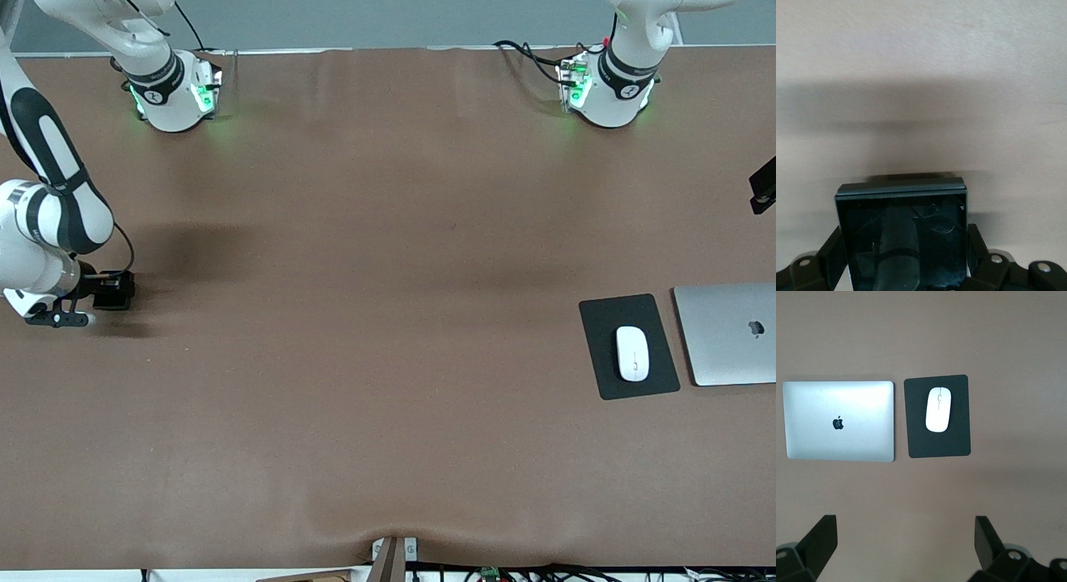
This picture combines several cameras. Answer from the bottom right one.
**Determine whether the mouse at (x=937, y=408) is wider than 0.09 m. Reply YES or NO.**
NO

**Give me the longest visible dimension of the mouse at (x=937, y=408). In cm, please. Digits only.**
11.2

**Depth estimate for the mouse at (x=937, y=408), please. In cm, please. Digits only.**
59.0

